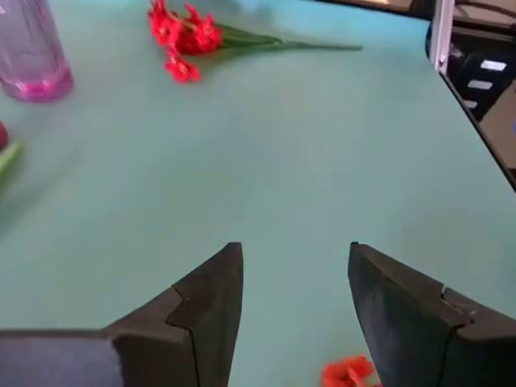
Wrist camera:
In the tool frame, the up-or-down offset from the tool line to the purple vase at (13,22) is 9.5 cm up.
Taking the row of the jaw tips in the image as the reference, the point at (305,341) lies below it.
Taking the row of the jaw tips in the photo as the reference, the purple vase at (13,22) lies above it.
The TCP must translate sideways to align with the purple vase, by 22.4 cm left.
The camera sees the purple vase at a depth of 29.0 cm.
